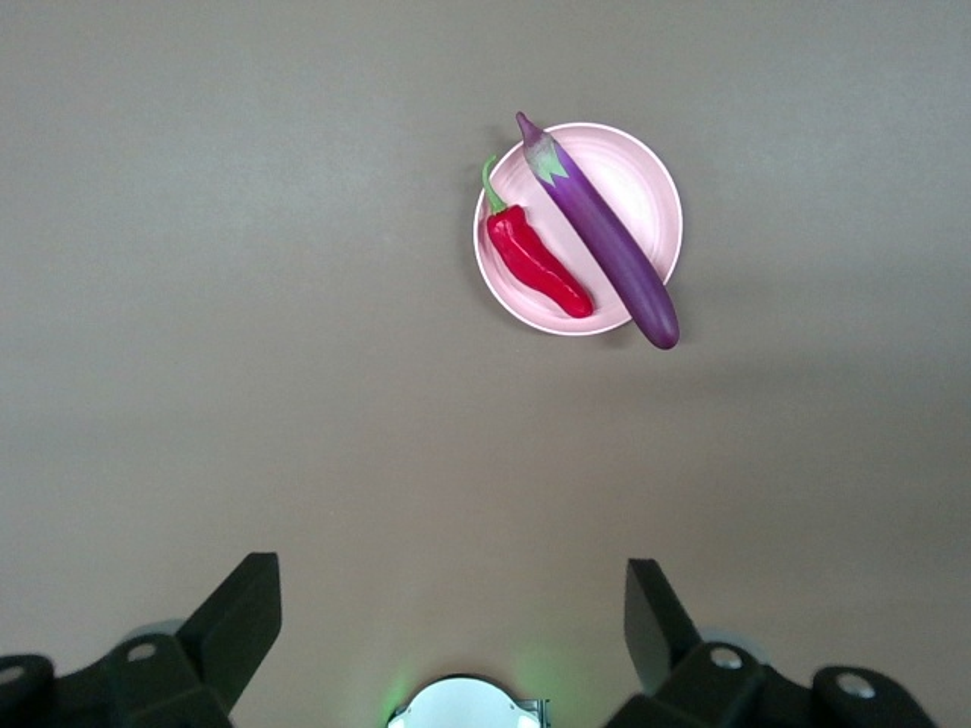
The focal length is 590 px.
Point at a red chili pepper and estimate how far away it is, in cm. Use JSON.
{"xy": [524, 254], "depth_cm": 54.9}
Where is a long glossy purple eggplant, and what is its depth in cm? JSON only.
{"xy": [598, 226], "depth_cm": 52.0}
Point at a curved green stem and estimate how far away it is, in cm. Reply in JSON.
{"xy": [496, 205], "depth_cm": 54.5}
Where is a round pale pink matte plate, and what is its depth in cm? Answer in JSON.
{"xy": [618, 163], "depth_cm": 55.9}
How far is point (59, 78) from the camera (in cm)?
55.6
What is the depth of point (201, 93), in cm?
55.8
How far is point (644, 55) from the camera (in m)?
0.546
